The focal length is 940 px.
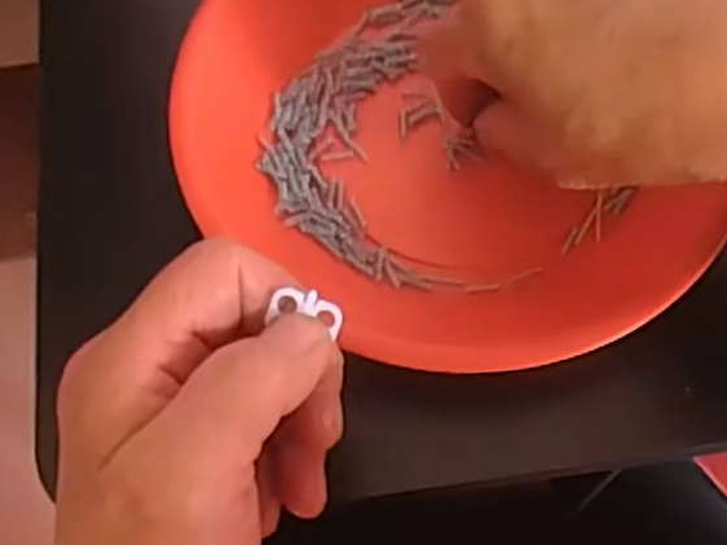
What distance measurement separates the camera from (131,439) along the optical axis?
212 mm

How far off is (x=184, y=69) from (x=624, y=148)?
162 mm

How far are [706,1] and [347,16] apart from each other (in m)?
0.160

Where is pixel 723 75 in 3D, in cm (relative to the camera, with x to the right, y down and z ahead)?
(9.1, -5.0, 23.5)

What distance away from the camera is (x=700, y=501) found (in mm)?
473

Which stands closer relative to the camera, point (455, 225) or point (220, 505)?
point (220, 505)

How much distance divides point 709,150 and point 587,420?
0.137 m

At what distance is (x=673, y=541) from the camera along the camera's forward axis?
459mm

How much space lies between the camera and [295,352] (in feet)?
0.743

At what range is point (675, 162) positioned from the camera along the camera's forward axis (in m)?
0.247

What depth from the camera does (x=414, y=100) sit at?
353 mm

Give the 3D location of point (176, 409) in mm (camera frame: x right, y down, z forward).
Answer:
(-41, 31, 213)

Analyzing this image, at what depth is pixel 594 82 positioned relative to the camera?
250 mm

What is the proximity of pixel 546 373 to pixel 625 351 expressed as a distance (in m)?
0.031

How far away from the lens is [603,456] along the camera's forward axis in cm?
34.6

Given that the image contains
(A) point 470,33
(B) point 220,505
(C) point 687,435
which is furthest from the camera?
(C) point 687,435

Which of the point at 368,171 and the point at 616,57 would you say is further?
the point at 368,171

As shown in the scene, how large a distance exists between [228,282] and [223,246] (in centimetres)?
1.0

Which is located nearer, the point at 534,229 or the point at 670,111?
the point at 670,111

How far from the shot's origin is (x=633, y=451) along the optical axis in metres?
0.342

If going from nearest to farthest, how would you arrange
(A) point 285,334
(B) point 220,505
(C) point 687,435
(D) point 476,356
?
(B) point 220,505 → (A) point 285,334 → (D) point 476,356 → (C) point 687,435

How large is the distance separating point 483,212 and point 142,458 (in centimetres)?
16.9

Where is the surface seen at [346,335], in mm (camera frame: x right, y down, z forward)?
(-5, 20, 303)
